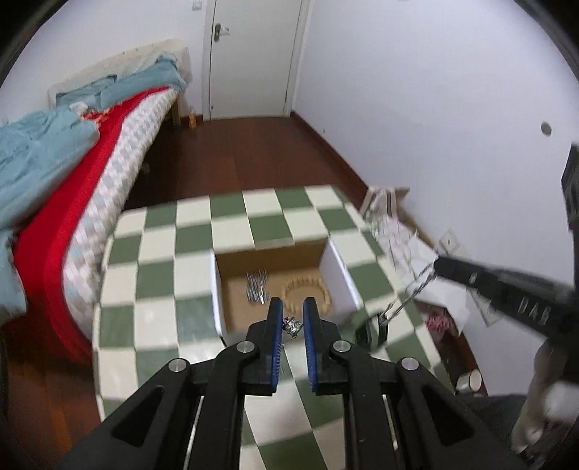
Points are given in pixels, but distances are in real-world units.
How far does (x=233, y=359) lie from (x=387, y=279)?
0.392 m

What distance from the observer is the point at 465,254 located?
0.709 m

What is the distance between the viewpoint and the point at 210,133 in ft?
5.607

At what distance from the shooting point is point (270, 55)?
5.127ft

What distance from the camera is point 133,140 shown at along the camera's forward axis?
64.3cm

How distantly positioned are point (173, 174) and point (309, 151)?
41.23 inches

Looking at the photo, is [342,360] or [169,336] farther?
[169,336]

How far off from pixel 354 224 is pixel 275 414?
0.405 metres

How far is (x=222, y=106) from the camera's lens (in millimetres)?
1871

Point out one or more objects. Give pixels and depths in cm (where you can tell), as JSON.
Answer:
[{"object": "wooden bead bracelet", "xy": [307, 292]}, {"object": "dangling silver chain", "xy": [415, 293]}, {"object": "open cardboard box", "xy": [232, 289], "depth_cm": 34.2}]

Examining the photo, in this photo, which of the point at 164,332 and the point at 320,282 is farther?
the point at 320,282

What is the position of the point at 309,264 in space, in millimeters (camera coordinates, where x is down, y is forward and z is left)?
(33, 383, -31)

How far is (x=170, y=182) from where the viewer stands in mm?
1201

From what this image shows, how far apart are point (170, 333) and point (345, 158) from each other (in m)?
1.515

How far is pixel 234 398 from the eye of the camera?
0.049 m

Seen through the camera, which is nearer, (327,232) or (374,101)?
(327,232)

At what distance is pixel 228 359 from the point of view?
6.7 centimetres

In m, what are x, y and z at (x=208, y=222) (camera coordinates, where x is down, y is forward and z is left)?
(-0.046, 0.428, 0.169)
